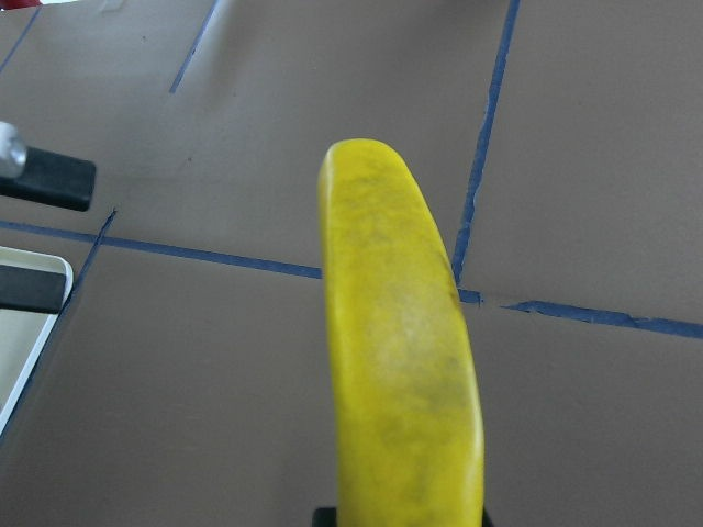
Give an estimate of the distance between point (169, 475) and point (634, 359). (in mm) Roughly is fine.
363 millimeters
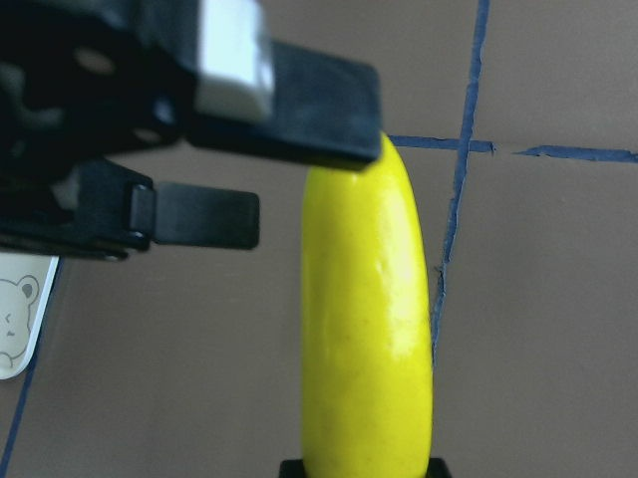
Give an estimate of the distance between point (359, 154) and point (45, 272). (in mm) Roughly is fine.
507 millimeters
